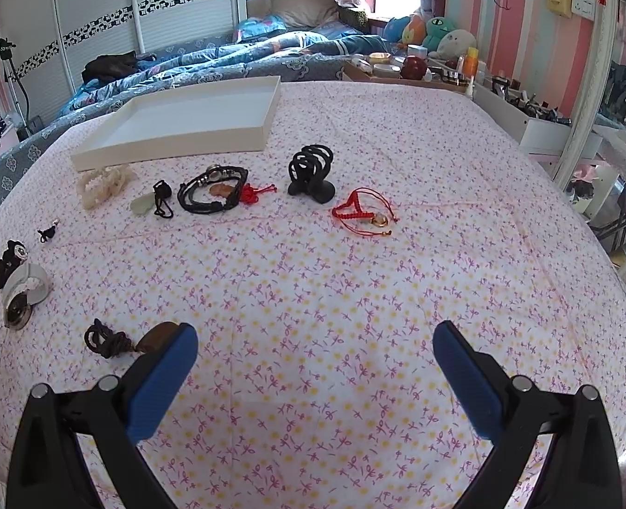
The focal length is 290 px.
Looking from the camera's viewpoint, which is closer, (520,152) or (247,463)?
(247,463)

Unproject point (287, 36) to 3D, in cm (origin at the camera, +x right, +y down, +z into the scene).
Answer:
(-14.1, -116.1, 120.2)

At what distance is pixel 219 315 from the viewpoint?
0.196m

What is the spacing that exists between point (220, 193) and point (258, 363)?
0.181 metres

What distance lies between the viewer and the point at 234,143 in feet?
1.068

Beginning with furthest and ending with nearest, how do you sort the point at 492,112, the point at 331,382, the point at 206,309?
the point at 492,112, the point at 206,309, the point at 331,382

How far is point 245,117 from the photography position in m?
0.406

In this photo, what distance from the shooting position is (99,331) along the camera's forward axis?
171mm

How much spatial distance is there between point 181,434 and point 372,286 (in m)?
0.169

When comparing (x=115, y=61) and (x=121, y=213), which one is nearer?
(x=121, y=213)

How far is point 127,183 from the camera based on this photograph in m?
0.304

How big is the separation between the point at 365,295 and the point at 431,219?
0.112 m

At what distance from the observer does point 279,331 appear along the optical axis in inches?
7.40

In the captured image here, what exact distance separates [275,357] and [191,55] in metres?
1.768

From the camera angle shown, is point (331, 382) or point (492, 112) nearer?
point (331, 382)

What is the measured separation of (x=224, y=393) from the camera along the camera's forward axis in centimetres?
15.8

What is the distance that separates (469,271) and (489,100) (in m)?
0.643

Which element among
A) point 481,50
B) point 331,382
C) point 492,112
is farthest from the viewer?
point 481,50

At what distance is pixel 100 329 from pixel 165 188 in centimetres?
16.5

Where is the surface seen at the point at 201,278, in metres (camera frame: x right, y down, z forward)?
(-0.089, 0.020, 0.216)

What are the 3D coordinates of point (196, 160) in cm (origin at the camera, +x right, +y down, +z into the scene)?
(-14.9, -11.8, 32.9)

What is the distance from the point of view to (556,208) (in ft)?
0.886

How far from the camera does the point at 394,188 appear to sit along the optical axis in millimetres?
289
